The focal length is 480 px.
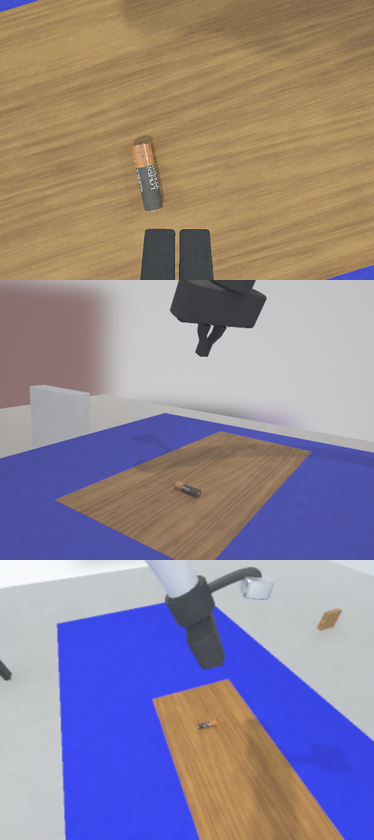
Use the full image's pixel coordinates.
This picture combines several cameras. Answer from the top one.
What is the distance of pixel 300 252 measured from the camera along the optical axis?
1.221 feet

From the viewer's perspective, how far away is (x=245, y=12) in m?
0.361

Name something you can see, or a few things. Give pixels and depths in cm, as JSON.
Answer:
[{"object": "battery", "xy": [147, 177], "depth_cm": 35.0}]

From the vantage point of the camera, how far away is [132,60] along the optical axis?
1.177 ft

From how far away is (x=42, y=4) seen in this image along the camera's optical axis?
0.354 metres

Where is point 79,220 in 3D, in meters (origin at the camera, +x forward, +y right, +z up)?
(0.364, -0.083, -0.062)

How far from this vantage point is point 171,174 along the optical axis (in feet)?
1.196

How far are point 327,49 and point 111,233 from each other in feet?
0.713

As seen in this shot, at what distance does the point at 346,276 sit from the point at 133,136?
201 mm

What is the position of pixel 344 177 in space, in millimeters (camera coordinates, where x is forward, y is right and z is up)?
(370, 123, -29)

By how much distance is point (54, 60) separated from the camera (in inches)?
14.04

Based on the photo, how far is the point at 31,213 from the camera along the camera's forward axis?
1.187 feet

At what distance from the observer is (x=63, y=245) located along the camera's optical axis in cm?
36.4
